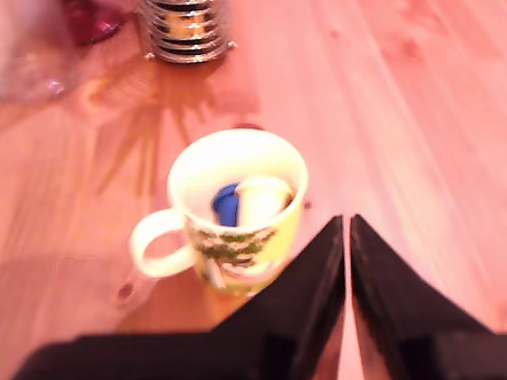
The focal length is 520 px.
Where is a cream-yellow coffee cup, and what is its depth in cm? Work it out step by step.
Position in the image: (241, 261)
Edges: (204, 277), (237, 128)
Apparent size = √((237 − 204)² + (277 − 128)²) = 153 px
Real size ≈ 9.7 cm
Distance = focal length × real size ÷ apparent size = 520 × 9.7 ÷ 153 = 33.0 cm
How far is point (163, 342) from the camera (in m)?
0.055
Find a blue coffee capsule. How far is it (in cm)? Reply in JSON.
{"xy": [225, 204], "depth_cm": 34.7}
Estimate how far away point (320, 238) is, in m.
0.115
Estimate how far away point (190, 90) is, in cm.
49.9
